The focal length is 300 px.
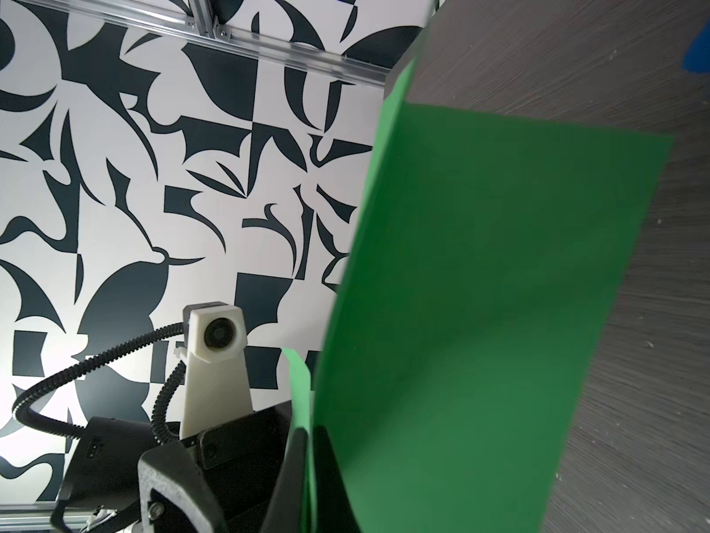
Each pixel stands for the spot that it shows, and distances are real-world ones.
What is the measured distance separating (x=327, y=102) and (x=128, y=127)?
1.437ft

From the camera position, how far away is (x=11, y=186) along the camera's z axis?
499 millimetres

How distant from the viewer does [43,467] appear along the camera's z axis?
22.07 inches

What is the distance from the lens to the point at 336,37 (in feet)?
2.064

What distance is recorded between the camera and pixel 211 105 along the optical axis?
62.1 centimetres

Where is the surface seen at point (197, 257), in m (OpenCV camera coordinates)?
(-0.359, -0.018, 0.634)

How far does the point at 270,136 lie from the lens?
672mm

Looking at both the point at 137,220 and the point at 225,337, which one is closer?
the point at 225,337

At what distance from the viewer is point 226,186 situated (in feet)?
2.118

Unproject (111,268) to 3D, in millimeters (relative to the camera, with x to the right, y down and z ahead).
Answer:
(-519, 3, 570)

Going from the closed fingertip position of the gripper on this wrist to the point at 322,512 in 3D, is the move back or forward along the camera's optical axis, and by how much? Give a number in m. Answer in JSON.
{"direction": "back", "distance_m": 0.033}

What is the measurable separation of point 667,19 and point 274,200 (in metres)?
0.610

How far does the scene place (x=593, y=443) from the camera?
0.745ft

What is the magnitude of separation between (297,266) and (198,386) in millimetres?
552

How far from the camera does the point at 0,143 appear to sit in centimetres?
48.8

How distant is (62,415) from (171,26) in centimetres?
80.6

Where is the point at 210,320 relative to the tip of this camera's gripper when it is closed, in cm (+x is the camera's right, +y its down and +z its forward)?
(-8.0, -1.9, 8.8)

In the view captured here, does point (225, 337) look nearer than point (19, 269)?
Yes

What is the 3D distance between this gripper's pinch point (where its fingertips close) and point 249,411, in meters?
0.130

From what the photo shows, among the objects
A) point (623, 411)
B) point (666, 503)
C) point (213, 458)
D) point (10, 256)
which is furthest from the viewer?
point (10, 256)

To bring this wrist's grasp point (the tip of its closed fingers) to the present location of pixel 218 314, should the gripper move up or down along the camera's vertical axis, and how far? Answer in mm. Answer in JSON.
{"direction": "up", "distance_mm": 22}

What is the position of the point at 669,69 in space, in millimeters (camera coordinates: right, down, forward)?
(189, -112, 212)

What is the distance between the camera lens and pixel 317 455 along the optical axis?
7.6cm

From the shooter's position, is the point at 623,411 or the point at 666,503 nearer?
the point at 666,503

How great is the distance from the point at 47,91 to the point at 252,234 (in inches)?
18.50

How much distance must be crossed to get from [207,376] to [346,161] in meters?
0.641

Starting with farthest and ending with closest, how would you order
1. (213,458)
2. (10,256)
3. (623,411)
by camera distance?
1. (10,256)
2. (623,411)
3. (213,458)
